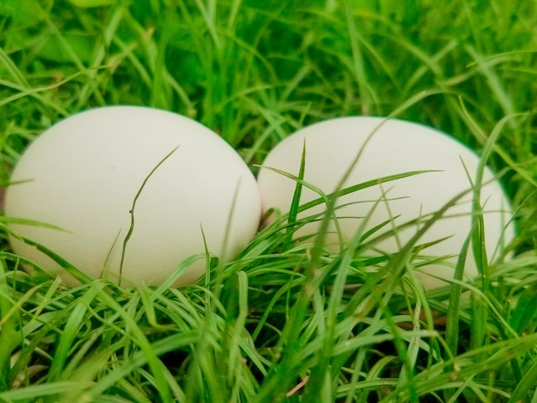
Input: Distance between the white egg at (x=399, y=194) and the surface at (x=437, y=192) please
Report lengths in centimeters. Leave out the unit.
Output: 0.8
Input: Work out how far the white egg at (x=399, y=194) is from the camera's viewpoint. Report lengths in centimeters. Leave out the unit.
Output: 16.2
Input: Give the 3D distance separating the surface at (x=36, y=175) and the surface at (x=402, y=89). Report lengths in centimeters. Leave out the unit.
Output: 11.8
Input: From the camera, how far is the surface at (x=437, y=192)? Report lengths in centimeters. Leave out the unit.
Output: 16.2
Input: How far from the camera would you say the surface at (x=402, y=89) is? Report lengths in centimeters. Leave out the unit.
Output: 23.0
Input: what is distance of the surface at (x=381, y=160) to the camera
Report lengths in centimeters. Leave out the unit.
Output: 16.6
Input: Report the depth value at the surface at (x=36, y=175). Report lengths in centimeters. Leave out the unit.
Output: 16.2
